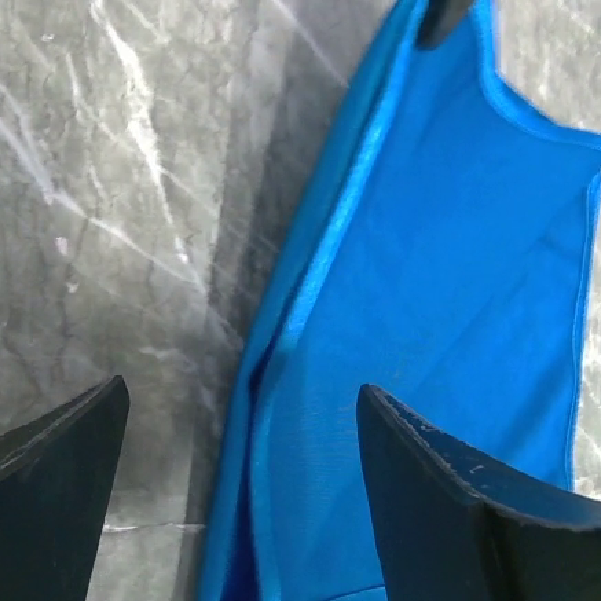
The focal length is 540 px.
Operator: Report the distance the blue cloth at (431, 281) lies ahead of the fingertips along the gripper's heading. I need it in m.
Robot: Estimated 0.085 meters.
Operator: How far left/right must the TCP travel to sit in line with the blue cloth (m)?
Robot: For the blue cloth: 0.078 meters to the right.
